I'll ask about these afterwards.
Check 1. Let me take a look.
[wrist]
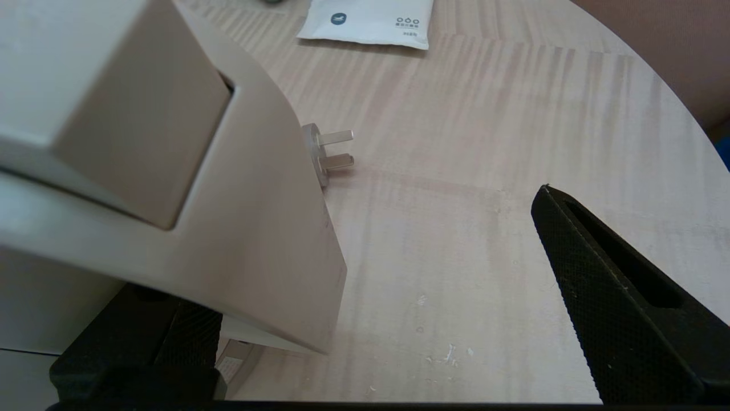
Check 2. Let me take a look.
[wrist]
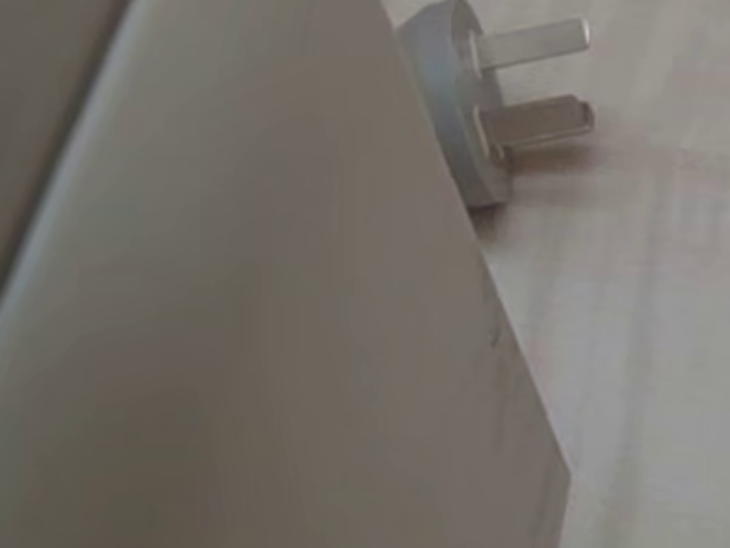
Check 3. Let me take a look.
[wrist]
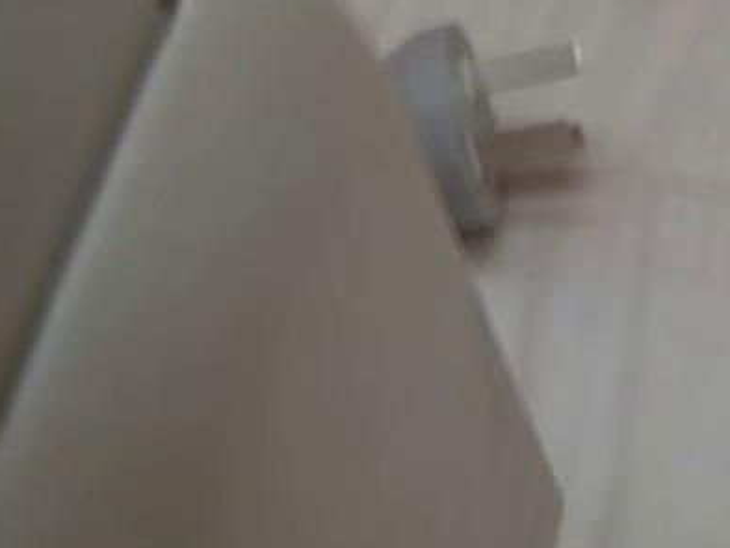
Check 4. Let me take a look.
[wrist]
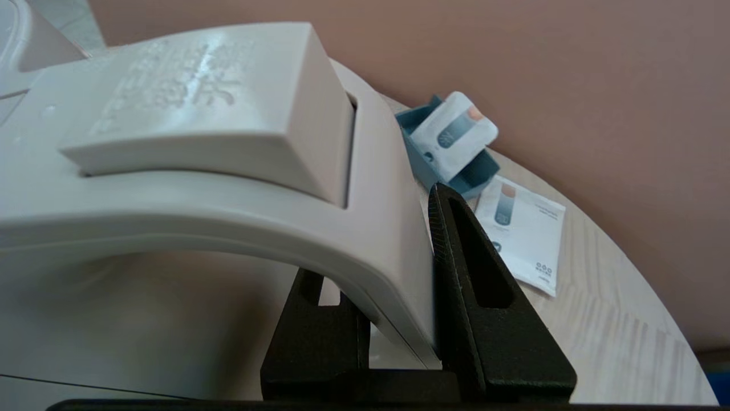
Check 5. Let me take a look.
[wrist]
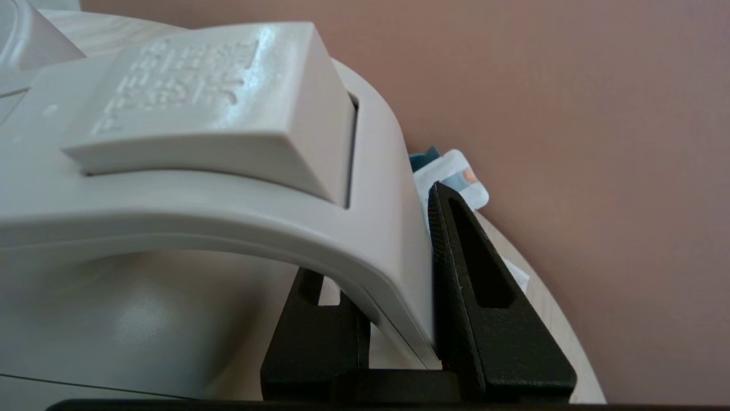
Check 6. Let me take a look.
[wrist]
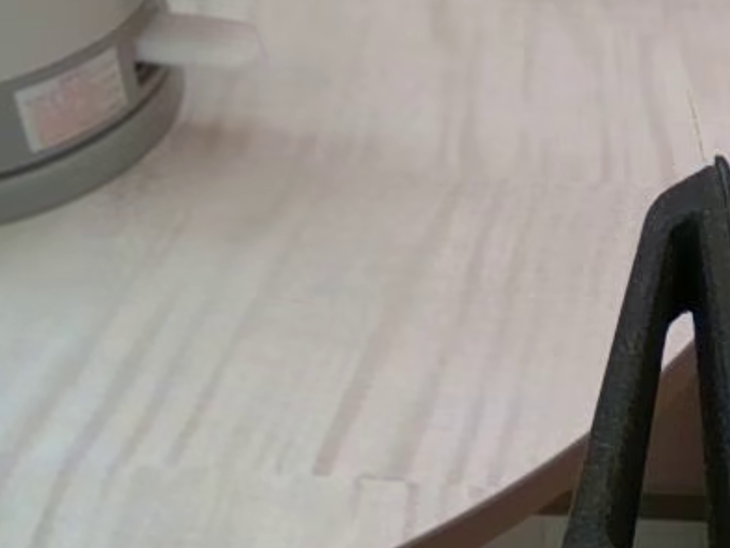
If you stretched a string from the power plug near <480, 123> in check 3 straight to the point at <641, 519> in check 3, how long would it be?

Roughly 7.9 centimeters

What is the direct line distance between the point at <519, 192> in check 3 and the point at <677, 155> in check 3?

Roughly 3.3 centimeters

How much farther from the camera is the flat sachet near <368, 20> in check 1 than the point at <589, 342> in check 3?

3.9 centimeters

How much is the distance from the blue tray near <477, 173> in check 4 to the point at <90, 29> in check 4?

Roughly 58.3 centimeters

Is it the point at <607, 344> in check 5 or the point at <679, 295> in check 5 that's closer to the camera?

The point at <679, 295> in check 5

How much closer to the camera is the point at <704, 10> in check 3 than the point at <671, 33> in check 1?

15.3 centimeters

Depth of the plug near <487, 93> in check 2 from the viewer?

Roughly 23.0 centimeters

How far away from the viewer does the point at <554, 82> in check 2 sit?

Roughly 24.4 centimeters

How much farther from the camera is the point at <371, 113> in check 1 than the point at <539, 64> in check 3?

3.6 centimeters

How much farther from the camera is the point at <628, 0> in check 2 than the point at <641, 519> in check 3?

3.5 centimeters

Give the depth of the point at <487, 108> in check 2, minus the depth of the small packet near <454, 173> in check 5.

-16.9 centimeters

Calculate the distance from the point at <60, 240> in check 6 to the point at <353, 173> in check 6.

Roughly 9.4 centimeters

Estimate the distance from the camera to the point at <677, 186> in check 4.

Roughly 38.7 centimeters

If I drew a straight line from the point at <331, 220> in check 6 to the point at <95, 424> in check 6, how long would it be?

Roughly 10.1 centimeters

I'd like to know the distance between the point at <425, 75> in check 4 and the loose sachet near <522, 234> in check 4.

Roughly 19.5 centimeters

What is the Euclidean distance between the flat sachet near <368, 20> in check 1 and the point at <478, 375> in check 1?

Roughly 24.3 centimeters

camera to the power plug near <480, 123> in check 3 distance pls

Roughly 22.7 centimeters

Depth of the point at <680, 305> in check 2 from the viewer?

Roughly 22.1 centimeters

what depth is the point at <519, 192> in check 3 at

Roughly 24.1 centimeters

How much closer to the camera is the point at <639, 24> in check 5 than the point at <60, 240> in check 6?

15.7 centimeters

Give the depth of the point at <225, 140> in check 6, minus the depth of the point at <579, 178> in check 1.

21.7 centimeters

